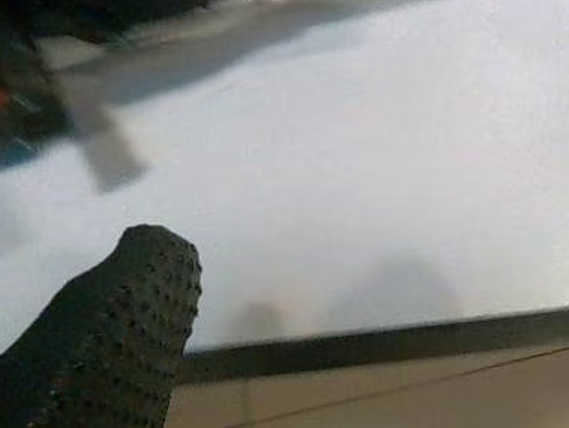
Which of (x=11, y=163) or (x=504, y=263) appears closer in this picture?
(x=504, y=263)

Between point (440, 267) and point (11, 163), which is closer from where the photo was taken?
point (440, 267)

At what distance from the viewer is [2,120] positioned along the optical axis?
166 mm

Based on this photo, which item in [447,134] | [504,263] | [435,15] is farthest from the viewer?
[435,15]

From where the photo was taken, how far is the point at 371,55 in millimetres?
207

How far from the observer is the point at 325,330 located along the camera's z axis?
0.140m

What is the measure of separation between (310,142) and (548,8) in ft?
0.378

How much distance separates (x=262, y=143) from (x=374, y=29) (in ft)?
0.230

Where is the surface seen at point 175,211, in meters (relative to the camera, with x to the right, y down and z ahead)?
(-0.029, -0.001, 0.168)

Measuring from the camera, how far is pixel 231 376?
0.481 feet

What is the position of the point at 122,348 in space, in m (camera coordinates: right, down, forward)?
(-0.018, 0.016, 0.072)

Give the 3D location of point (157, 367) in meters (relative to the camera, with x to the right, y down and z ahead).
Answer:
(-0.016, 0.020, 0.082)

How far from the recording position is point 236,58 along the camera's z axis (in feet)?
0.700

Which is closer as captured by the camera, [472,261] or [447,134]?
[472,261]

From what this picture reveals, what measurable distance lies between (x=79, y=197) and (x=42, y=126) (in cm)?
2.1

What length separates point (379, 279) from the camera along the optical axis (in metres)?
0.147

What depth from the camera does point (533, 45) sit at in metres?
0.203

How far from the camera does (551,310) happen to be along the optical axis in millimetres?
136

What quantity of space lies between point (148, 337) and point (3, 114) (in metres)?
0.109

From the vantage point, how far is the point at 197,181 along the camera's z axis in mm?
176

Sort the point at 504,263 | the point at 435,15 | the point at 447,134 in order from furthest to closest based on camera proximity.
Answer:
1. the point at 435,15
2. the point at 447,134
3. the point at 504,263

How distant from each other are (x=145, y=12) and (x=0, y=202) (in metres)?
0.066

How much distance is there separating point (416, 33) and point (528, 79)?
0.150 feet
